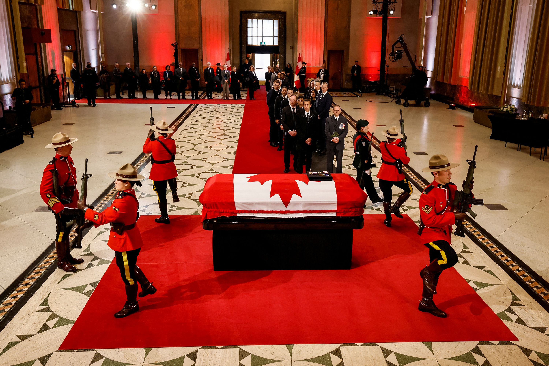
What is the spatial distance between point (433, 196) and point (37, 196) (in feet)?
20.5

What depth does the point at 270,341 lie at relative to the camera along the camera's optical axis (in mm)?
4016

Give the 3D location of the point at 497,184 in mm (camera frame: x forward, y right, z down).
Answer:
(8289, 4015, 20)

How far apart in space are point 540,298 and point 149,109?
1436cm

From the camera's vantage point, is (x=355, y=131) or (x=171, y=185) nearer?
(x=171, y=185)

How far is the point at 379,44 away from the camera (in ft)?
74.1

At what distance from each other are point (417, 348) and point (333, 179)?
81.1 inches

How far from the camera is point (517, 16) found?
43.3 feet

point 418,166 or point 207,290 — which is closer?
point 207,290

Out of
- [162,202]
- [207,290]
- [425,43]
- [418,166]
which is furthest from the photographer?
[425,43]

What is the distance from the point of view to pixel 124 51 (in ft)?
73.7

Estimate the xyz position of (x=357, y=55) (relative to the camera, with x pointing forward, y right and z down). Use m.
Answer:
(22.80, 4.09, -6.32)

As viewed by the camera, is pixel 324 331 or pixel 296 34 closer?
pixel 324 331

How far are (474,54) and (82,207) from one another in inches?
604

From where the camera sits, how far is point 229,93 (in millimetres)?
21828

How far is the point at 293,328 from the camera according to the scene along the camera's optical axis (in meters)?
4.20

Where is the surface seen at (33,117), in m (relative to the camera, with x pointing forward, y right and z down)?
(13.27, -6.96, -1.89)

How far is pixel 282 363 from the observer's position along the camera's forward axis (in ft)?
12.3

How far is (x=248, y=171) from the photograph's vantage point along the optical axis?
892 cm

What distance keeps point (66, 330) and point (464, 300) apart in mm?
3846

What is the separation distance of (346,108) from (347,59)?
6656 mm

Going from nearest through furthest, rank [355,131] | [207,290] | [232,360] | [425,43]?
1. [232,360]
2. [207,290]
3. [355,131]
4. [425,43]

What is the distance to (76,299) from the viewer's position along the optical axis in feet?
15.3
